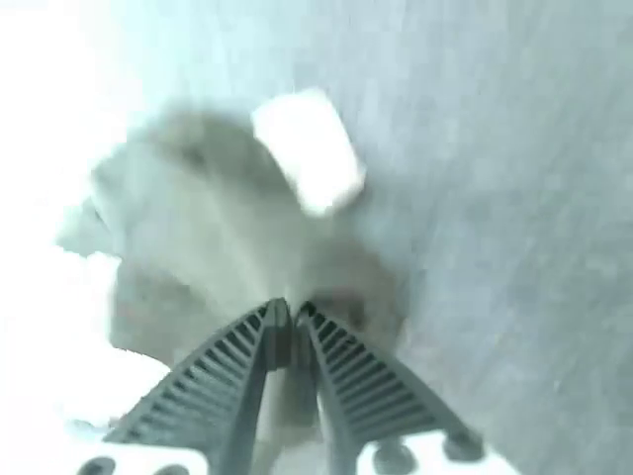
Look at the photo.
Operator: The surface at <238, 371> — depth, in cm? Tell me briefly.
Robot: Looking through the camera, the surface at <238, 371> is about 9.1 cm away.
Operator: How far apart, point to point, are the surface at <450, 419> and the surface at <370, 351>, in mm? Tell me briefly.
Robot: The surface at <450, 419> and the surface at <370, 351> sit about 23 mm from each other.
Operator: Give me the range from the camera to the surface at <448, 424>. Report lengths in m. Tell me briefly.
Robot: The depth of the surface at <448, 424> is 0.077 m.
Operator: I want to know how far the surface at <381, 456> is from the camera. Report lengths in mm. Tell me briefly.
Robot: From the lens, the surface at <381, 456> is about 71 mm away.
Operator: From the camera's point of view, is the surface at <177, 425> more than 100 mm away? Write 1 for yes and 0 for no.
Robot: 0
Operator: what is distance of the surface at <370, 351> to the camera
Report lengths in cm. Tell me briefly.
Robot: The distance from the camera to the surface at <370, 351> is 9.7 cm.
